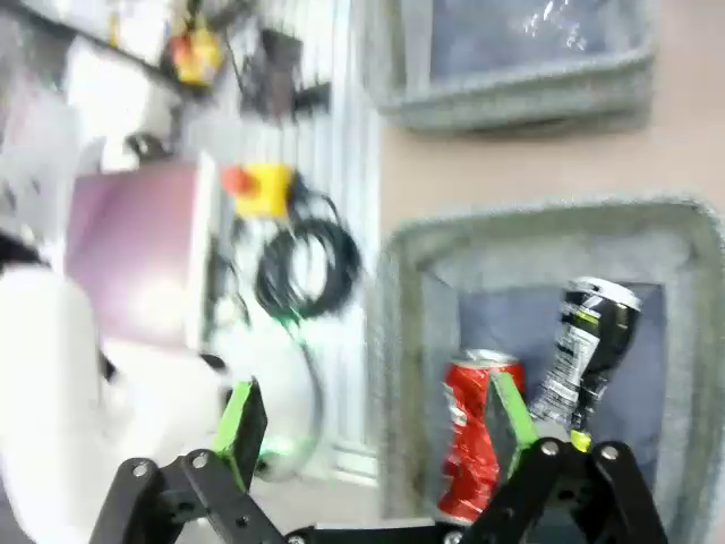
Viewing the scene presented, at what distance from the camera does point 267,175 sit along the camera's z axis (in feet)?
1.792

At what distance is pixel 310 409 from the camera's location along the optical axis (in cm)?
51.3

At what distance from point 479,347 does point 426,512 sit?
0.141 meters

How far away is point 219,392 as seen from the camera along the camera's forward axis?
400 millimetres

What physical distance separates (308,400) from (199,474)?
17.29 inches

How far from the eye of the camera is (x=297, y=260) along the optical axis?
0.559 meters

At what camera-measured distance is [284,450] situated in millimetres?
523

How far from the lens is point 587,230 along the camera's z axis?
0.828 ft

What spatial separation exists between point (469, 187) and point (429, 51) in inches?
5.48

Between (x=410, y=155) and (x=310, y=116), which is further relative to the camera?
(x=310, y=116)

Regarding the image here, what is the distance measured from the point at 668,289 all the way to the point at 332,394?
41.0 cm

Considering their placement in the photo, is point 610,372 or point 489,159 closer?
point 610,372

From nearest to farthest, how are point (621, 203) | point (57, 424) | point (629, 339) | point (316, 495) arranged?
point (621, 203) → point (629, 339) → point (57, 424) → point (316, 495)

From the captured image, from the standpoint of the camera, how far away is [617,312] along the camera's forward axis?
0.209 meters

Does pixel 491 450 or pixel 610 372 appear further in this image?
pixel 491 450

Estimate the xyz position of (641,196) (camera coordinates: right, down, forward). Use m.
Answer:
(0.147, -0.045, 0.180)

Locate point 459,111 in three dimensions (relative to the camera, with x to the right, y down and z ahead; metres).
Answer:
(0.066, -0.117, 0.262)

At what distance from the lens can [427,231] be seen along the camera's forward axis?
0.261 metres

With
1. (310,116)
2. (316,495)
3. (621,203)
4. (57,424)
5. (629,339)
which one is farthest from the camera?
(310,116)

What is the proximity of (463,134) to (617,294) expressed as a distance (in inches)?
7.29

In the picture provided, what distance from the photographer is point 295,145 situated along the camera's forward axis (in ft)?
1.957

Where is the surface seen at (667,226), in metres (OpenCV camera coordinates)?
(0.200, -0.036, 0.217)

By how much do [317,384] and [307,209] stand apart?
0.795ft
